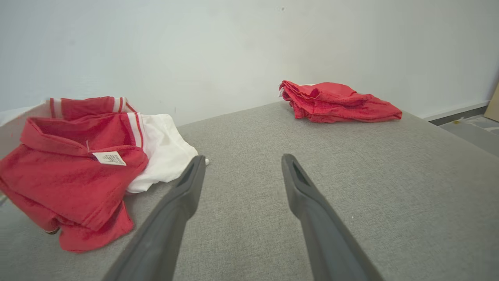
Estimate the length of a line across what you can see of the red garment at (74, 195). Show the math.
Real size ≈ 15.5 cm
Edges: (70, 120), (78, 251)
Apparent size = √((78 - 70)² + (251 - 120)²) = 131 px
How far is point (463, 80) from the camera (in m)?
0.669
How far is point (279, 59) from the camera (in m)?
0.564
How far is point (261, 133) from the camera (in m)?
0.335
